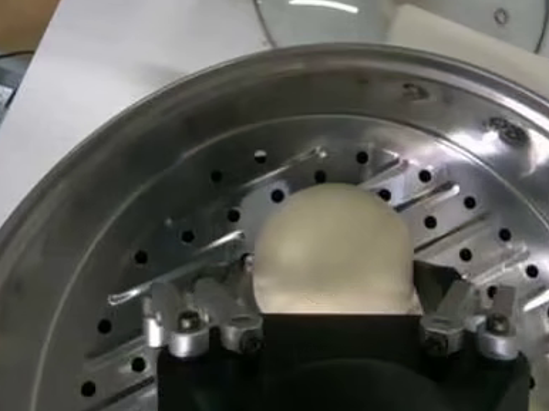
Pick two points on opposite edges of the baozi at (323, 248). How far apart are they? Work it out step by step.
Physical size ≈ 7.5 cm
Opposite edges: (255, 248), (413, 248)
Size in pixels = 413 - 255 = 158 px
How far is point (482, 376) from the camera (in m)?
0.138
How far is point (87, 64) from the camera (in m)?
0.407
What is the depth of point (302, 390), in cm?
12.6
